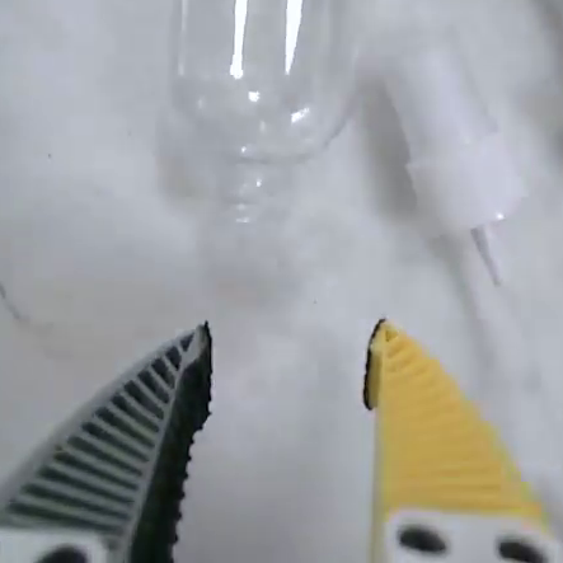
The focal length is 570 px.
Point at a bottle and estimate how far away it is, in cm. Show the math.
Pixel: (263, 36)
Endpoints: (170, 104), (345, 106)
Size in the image = √((345 - 170)² + (106 - 104)²) = 175 px
Real size ≈ 4.4 cm
Distance from the camera = focal length · real size / size in the image = 570 · 4.4 / 175 = 14.3 cm
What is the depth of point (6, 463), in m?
0.188
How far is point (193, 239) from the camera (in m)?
0.157
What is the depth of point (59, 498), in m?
0.083
